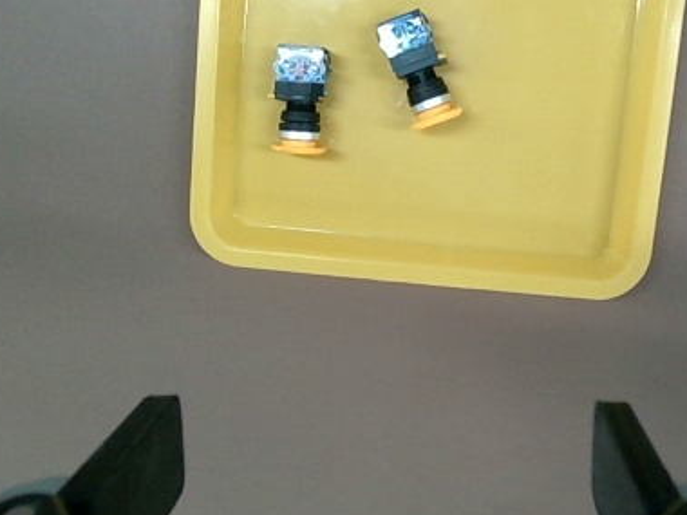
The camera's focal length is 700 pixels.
How far in front of the tool tip does the yellow tray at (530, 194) sit along the tool axis, ignoring sideways offset, in inches?
14.4 inches.
How far should you strafe to line up with the yellow tray, in inches?
3.2 inches right.
